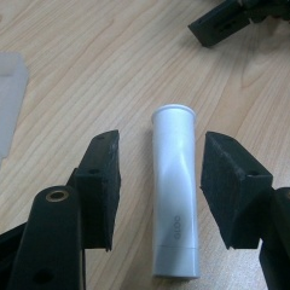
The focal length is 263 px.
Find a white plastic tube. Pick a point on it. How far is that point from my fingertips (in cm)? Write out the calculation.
Where the fingertips would meet: at (161, 160), depth: about 11.2 cm
White plastic tube: at (175, 193), depth: about 12.5 cm
Forward = object depth - fingertip depth = 12.5 - 11.2 = 1.3 cm
Right of the fingertips: about 0.8 cm
Down from the fingertips: about 1.7 cm
Distance = sqrt(forward^2 + right^2 + down^2) = sqrt(1.3^2 + 0.8^2 + 1.7^2) = 2.3 cm
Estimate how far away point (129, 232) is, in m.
0.14
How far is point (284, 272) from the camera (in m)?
0.06
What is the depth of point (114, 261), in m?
0.13
